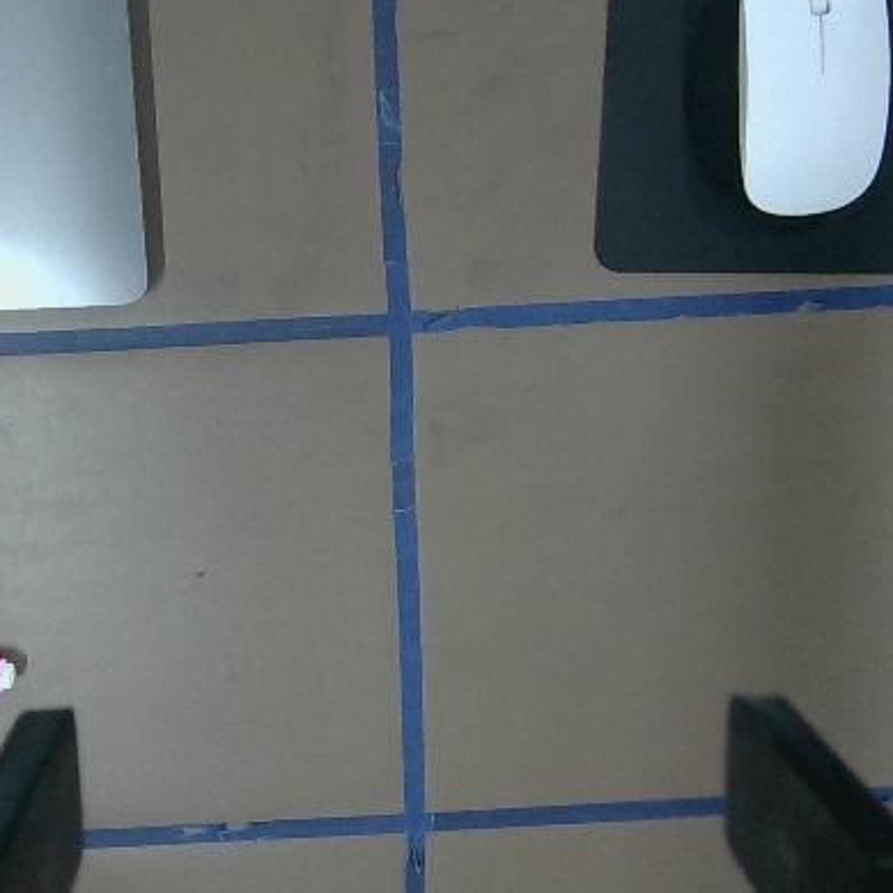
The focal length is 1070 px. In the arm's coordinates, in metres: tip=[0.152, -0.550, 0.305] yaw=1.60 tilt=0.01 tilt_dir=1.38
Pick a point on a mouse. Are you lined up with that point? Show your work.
Mouse: at (813, 76)
Spot straight below the gripper: (342, 394)
Offset right in the picture ≈ 0.187 m
Offset up in the picture ≈ 0.128 m
Picture right, in the arm's axes = (cos(yaw), sin(yaw)) = (cos(1.60), sin(1.60)) = (-0.029, 1.000)
Picture up, in the arm's axes = (-sin(yaw), cos(yaw)) = (-1.000, -0.029)
Move = offset right * picture right + offset up * picture up = 0.187 * (-0.029, 1.000) + 0.128 * (-1.000, -0.029) = (-0.133, 0.183) m
Target = tip + move = (0.152, -0.550) + (-0.133, 0.183) = (0.019, -0.367) m
Distance to move = sqrt((-0.133)^2 + 0.183^2) = 0.226 m
Lined up (within 0.02 m)? 0.226 >= 0.02, so no
